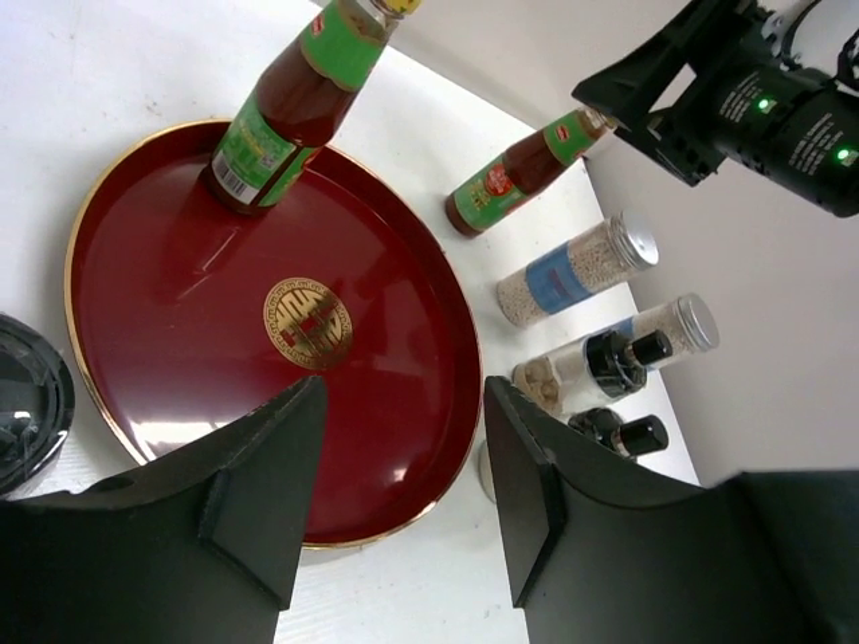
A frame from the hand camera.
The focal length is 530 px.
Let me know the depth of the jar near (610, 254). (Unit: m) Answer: In camera coordinates, the jar near (610, 254) has a depth of 0.46 m.
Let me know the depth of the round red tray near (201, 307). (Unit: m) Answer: In camera coordinates, the round red tray near (201, 307) has a depth of 0.32 m.
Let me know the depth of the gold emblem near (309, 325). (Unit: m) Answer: In camera coordinates, the gold emblem near (309, 325) has a depth of 0.37 m.
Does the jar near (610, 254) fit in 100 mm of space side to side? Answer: yes
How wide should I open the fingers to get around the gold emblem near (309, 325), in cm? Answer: The width across the gold emblem near (309, 325) works out to 7 cm.
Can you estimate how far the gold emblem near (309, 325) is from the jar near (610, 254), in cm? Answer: Measured point to point, the jar near (610, 254) and the gold emblem near (309, 325) are 27 cm apart.
